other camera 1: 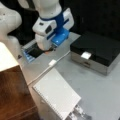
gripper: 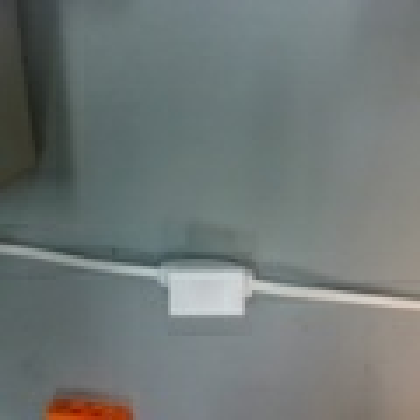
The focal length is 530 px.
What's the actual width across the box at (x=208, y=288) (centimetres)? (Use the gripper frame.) 3.3cm
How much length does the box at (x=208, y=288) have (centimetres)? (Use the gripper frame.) 4.7cm
